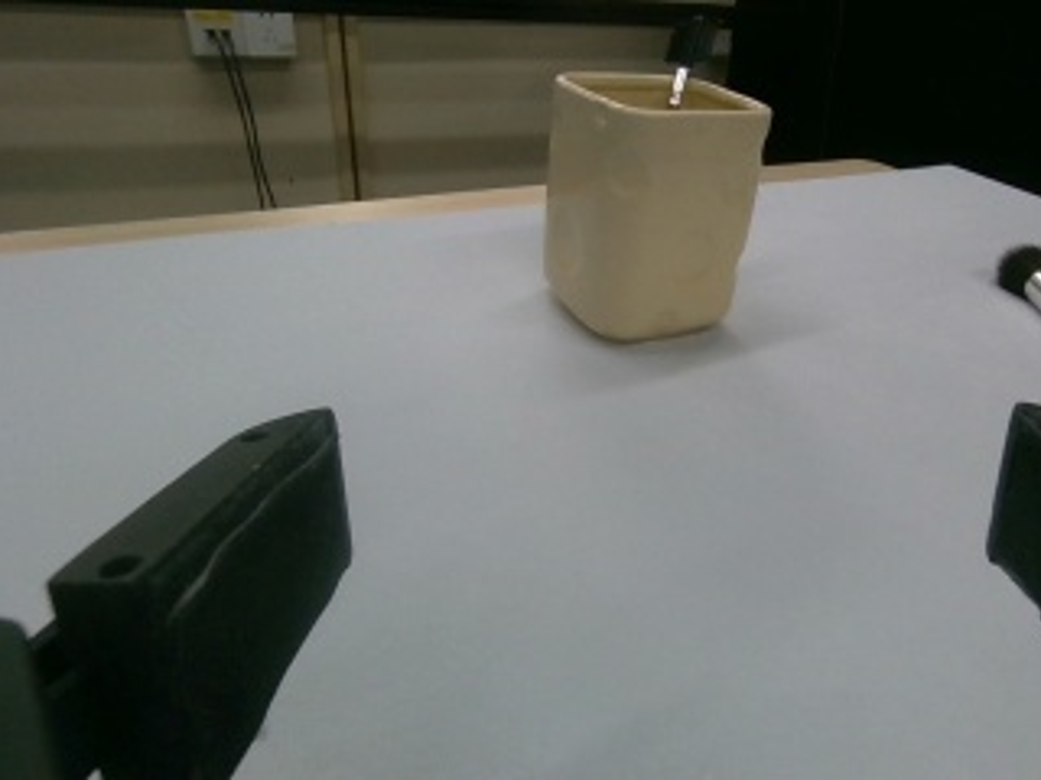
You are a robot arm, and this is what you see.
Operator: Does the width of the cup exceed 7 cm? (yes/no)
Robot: Yes.
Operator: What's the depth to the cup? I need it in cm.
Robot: Approximately 28.9 cm.
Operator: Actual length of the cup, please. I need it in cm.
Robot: Approximately 13.4 cm.
